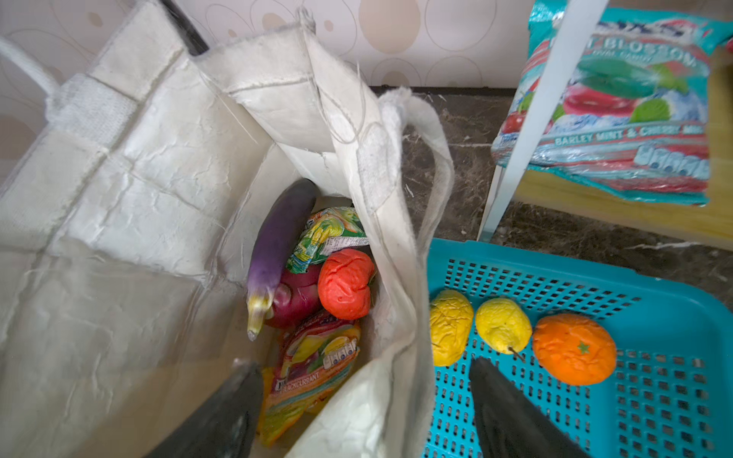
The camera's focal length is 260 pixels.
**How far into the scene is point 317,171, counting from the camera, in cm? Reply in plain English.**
The depth of point 317,171 is 31.7 centimeters.

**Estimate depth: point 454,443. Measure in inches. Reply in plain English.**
From the viewpoint of this photo, point 454,443 is 11.6 inches away.

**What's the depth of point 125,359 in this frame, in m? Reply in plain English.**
Point 125,359 has a depth from the camera of 0.210 meters.

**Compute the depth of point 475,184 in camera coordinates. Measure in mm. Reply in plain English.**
The distance between the lens and point 475,184 is 393 millimeters.

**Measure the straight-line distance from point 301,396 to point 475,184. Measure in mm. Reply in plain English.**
The estimated distance from point 475,184 to point 301,396 is 347 millimeters.

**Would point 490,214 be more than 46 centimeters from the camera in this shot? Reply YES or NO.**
NO

